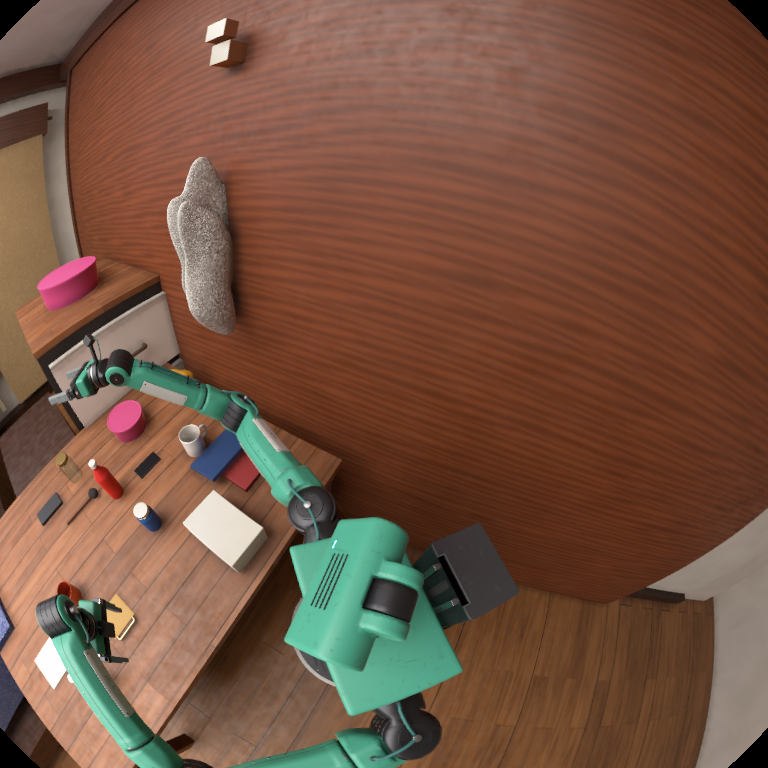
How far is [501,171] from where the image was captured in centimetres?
50.5

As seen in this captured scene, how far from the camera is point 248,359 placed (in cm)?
120.3

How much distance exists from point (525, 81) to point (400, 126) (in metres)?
0.294

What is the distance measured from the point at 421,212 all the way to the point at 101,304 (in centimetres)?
134.3

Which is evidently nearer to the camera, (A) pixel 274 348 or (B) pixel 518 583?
(A) pixel 274 348

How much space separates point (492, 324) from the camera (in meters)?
0.721

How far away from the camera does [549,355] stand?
70.0 cm

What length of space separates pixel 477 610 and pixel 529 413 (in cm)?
59.2

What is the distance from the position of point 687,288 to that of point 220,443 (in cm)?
152.5

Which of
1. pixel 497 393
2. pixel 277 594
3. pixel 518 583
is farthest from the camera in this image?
pixel 518 583

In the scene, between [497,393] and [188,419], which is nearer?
[497,393]

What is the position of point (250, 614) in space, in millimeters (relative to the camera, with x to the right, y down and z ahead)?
(-681, 1176, 1177)

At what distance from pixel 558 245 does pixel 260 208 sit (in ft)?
2.640

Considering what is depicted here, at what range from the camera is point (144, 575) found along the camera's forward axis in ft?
2.128

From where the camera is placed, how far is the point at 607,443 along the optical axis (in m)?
0.755

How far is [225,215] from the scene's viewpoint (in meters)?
0.816

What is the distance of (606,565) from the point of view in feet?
3.565

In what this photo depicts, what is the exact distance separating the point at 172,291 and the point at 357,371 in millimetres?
1003

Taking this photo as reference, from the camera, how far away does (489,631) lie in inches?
49.51

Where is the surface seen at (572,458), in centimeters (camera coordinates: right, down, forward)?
(59.7, 23.6, 84.0)

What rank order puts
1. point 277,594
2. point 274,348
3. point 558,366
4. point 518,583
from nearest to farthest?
point 558,366 → point 274,348 → point 277,594 → point 518,583

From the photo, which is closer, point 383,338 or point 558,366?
point 558,366

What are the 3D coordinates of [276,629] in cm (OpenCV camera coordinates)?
(-53.8, 123.0, 114.9)
